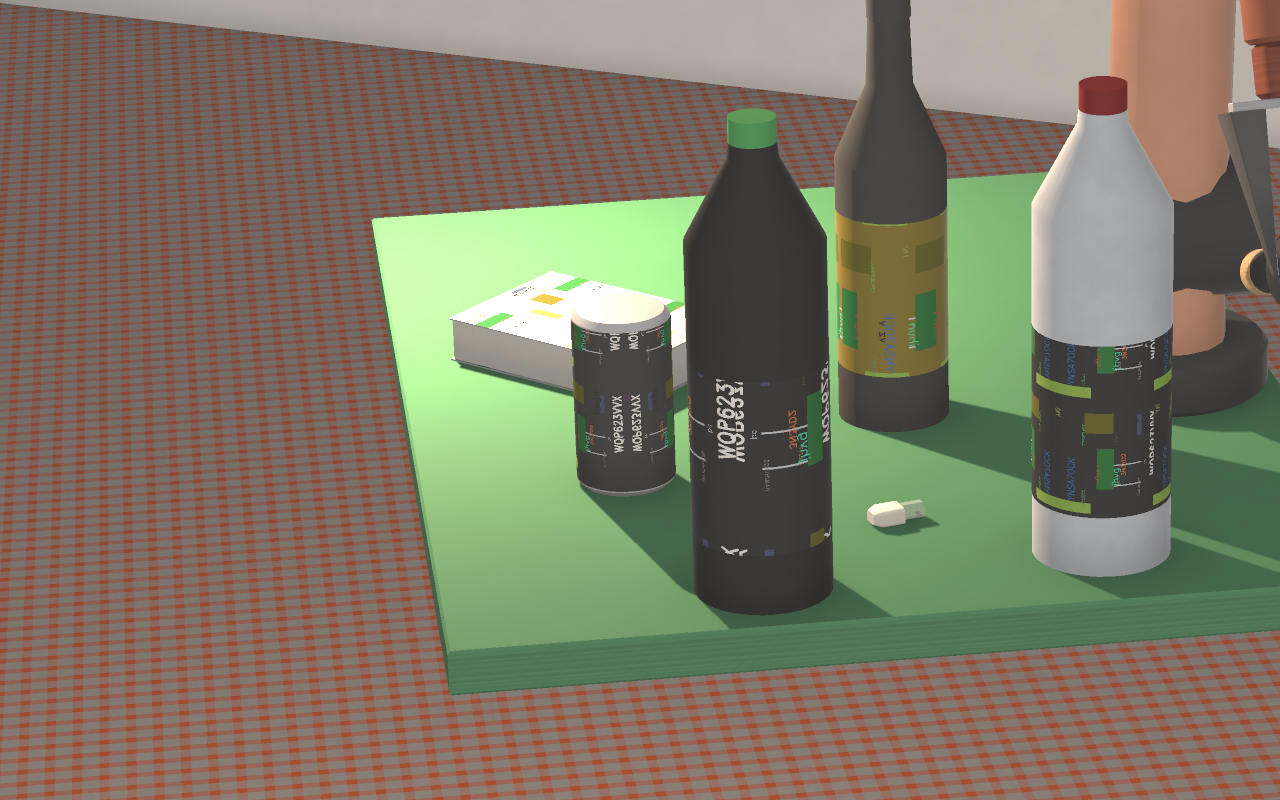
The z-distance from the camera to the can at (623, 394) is 2.93 m.
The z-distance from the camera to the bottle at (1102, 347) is 2.76 m.
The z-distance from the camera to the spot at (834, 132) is 6.57 m.
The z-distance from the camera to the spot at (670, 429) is 2.96 m.
